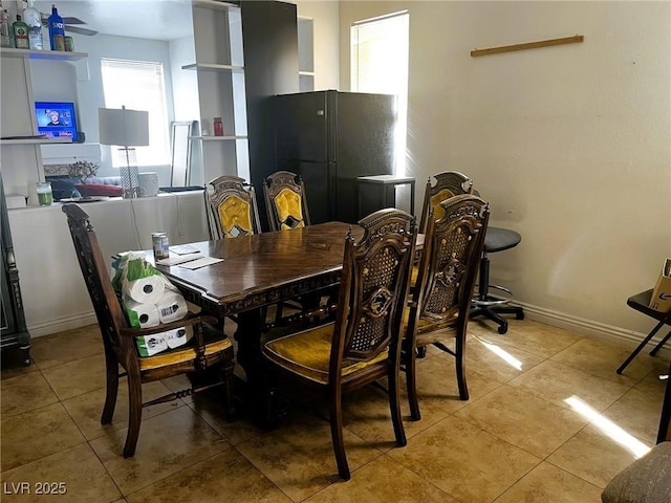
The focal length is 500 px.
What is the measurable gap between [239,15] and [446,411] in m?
3.85

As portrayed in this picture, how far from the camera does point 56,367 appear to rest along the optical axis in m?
3.05

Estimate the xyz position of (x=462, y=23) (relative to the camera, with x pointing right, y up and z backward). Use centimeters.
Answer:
(100, 178, -391)

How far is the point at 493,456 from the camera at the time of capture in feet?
7.19

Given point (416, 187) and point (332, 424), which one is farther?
point (416, 187)

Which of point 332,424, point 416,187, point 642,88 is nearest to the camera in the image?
point 332,424

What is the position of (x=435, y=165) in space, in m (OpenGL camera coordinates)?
(0.86, 0.74, -4.30)

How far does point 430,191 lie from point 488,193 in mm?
667

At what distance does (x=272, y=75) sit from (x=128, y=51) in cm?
409

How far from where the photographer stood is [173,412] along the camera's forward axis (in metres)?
2.56

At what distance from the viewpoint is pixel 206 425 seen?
7.97 feet

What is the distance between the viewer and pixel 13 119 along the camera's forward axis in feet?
10.9

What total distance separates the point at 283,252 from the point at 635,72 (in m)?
2.41

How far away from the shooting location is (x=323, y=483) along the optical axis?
2014 mm

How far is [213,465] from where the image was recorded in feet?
6.98

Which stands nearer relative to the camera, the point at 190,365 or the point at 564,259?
the point at 190,365

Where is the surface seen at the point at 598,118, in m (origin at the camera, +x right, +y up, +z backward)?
(1.71, 0.86, -3.26)

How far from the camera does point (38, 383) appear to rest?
2.86 m

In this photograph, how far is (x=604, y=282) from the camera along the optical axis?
11.1ft

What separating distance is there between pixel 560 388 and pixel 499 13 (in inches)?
105

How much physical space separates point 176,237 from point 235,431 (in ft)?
7.12

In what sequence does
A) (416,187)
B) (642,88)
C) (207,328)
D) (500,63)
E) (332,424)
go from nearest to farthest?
(332,424) → (207,328) → (642,88) → (500,63) → (416,187)

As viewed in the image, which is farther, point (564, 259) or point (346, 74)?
point (346, 74)
